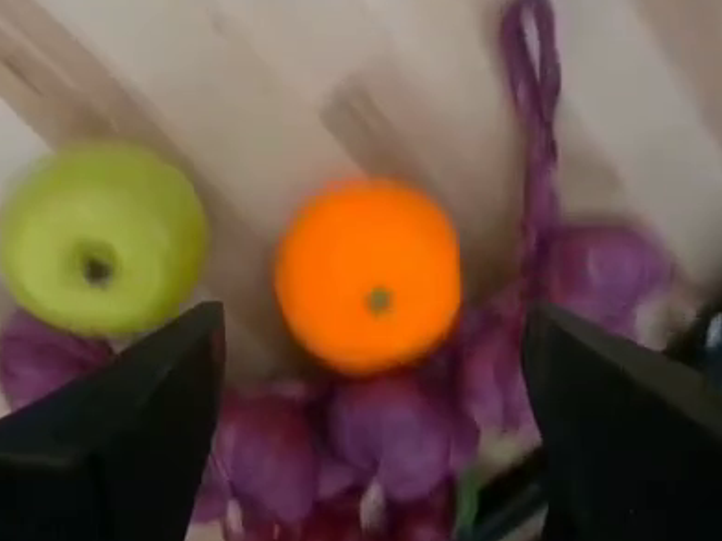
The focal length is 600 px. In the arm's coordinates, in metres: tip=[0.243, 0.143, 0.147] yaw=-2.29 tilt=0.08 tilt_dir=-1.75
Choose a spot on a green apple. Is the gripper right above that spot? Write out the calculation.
Green apple: pixel (100, 237)
Where the gripper would land: (314, 155)
Error right in the picture ≈ -0.072 m
Error up in the picture ≈ -0.012 m
Picture right, in the arm's axes = (cos(yaw), sin(yaw)) = (cos(-2.29), sin(-2.29)) = (-0.659, -0.752)
Picture up, in the arm's axes = (-sin(yaw), cos(yaw)) = (0.752, -0.659)
Move = error right × picture right + error up × picture up = -0.072 × (-0.659, -0.752) + (-0.012) × (0.752, -0.659) = (0.038, 0.062) m
Goal = tip + move = (0.243, 0.143) + (0.038, 0.062) = (0.281, 0.205) m
Length of the move = √(0.038² + 0.062²) = 0.073 m
Lined up (within 0.02 m)? 0.073 ≥ 0.02, so no
